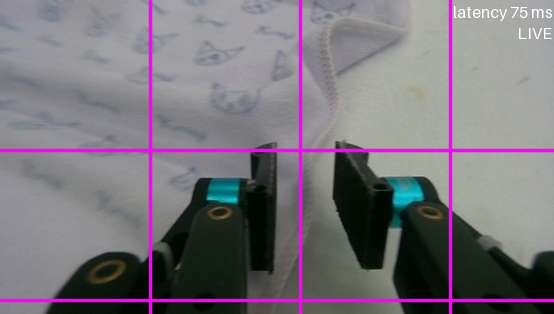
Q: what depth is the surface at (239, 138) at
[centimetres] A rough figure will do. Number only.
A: 12
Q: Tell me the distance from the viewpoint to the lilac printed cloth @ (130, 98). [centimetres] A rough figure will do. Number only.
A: 15
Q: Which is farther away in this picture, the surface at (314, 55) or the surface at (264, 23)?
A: surface at (264, 23)
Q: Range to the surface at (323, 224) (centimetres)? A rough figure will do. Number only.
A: 10
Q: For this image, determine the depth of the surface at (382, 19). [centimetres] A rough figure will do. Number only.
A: 18
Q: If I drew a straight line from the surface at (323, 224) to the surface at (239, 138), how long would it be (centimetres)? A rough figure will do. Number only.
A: 5
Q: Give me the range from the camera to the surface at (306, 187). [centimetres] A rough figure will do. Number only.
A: 10
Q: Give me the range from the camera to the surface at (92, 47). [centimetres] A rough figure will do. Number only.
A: 18
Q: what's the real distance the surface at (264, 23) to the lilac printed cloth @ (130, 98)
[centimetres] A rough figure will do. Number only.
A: 9
